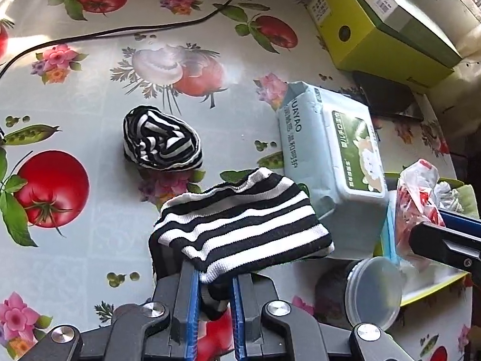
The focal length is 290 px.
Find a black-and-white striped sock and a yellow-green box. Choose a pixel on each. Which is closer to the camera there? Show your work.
Black-and-white striped sock: at (259, 222), depth ≈ 11.3 cm
Yellow-green box: at (359, 44), depth ≈ 34.2 cm
Depths: 11.3 < 34.2
Closer: black-and-white striped sock
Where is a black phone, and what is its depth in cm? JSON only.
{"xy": [388, 98], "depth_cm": 40.0}
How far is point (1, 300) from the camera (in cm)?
17.7
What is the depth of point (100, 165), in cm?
24.0
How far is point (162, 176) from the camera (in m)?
0.25
